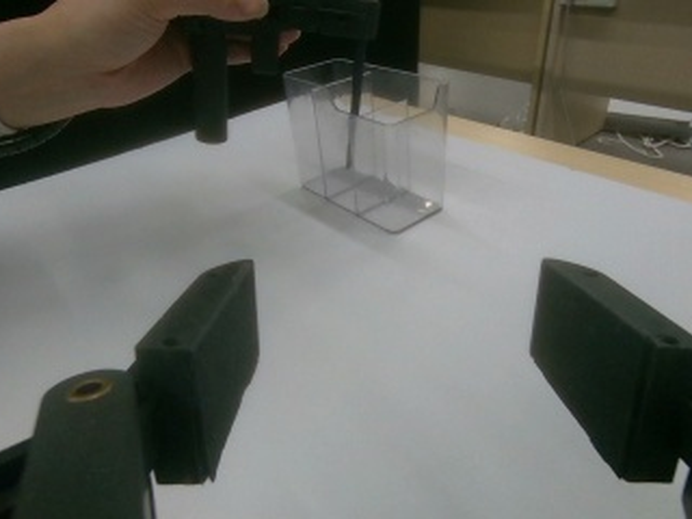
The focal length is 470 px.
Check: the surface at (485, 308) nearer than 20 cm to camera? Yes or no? no
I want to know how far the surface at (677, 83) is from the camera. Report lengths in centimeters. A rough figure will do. 137 cm
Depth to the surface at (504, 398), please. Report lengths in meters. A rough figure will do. 0.23 m
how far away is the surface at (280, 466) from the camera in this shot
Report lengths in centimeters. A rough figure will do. 21 cm
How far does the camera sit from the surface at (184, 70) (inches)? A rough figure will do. 13 in
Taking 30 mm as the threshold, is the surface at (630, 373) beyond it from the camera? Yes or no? yes
